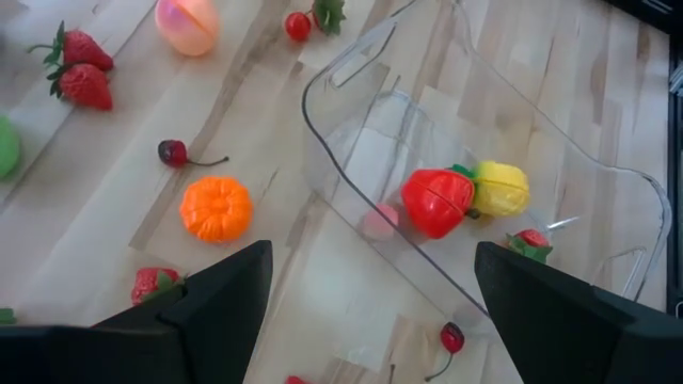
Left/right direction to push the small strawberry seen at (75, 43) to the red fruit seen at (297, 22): right.
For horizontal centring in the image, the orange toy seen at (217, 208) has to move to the right.
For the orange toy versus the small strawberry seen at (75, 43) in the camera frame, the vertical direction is down.
